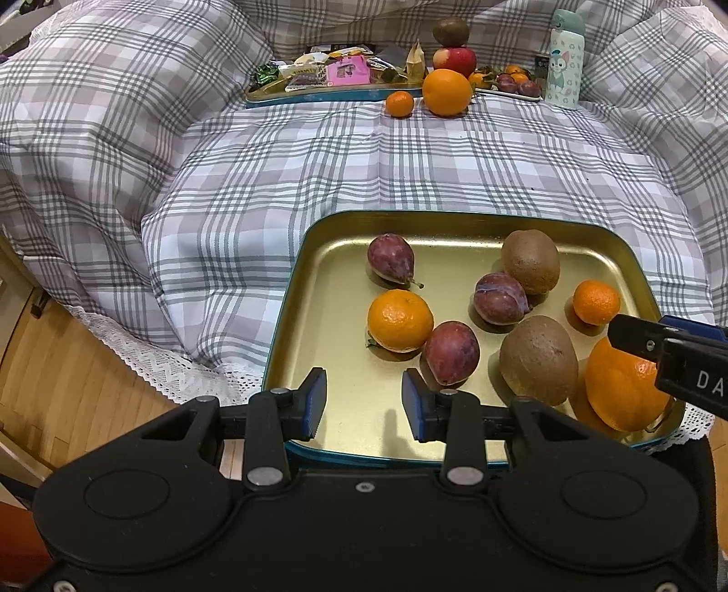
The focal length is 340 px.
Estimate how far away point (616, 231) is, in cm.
28.3
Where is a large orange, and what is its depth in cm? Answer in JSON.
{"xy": [624, 391], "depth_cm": 15.9}
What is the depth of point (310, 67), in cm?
44.7
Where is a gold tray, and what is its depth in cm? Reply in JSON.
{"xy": [331, 273], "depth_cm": 29.0}
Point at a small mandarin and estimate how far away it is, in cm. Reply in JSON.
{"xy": [399, 104], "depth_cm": 40.2}
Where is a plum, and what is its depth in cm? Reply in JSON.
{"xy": [450, 350], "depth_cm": 20.6}
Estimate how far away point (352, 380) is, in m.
0.234
